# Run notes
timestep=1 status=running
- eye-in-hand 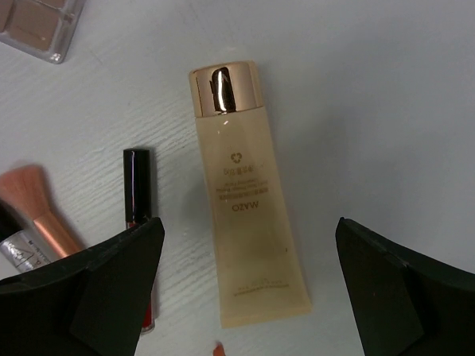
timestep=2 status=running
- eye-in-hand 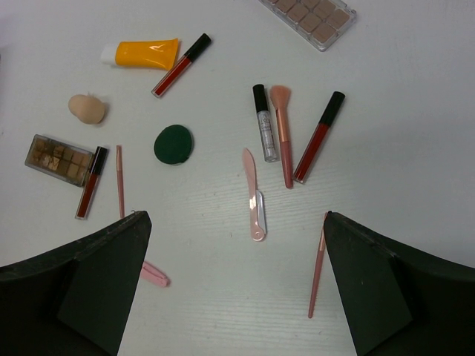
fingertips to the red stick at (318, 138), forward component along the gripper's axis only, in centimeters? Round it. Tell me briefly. 15 centimeters forward.
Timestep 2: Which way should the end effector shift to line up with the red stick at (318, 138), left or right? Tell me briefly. Right for the red stick at (318, 138).
